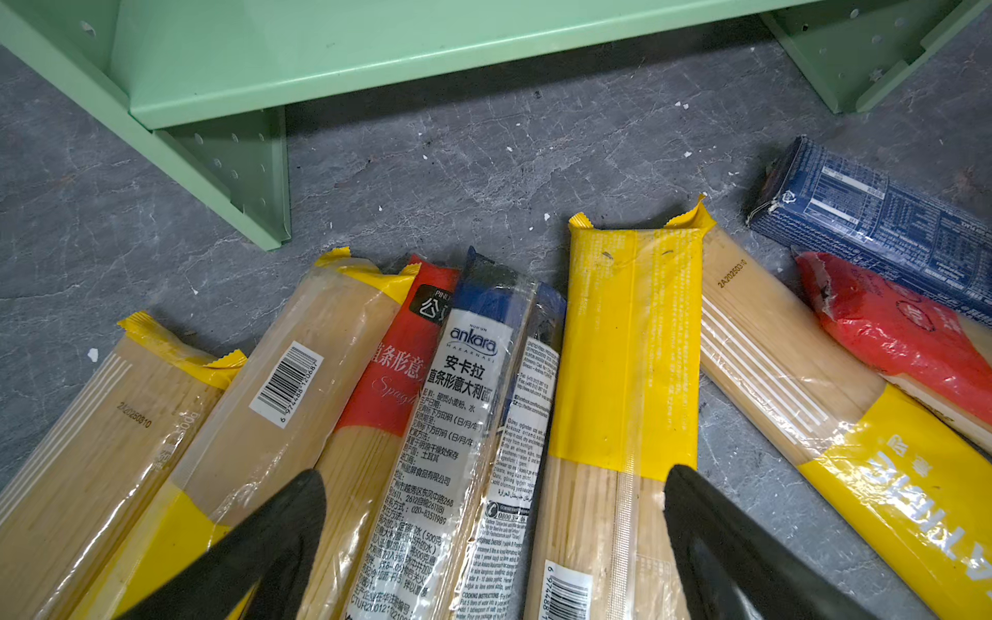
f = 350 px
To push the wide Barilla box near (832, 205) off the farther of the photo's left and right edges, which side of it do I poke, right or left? Right
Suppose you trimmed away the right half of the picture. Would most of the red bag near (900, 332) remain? No
